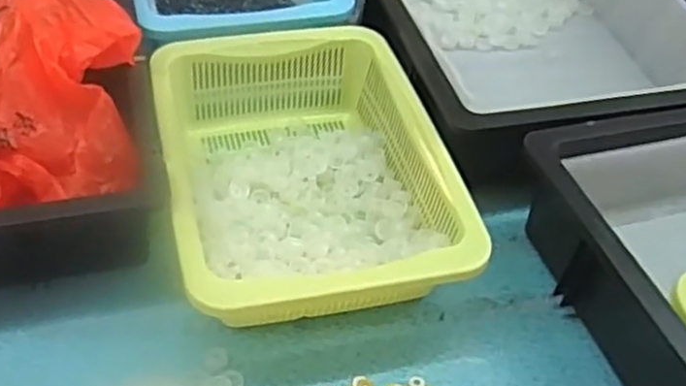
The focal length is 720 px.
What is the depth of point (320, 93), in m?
0.534
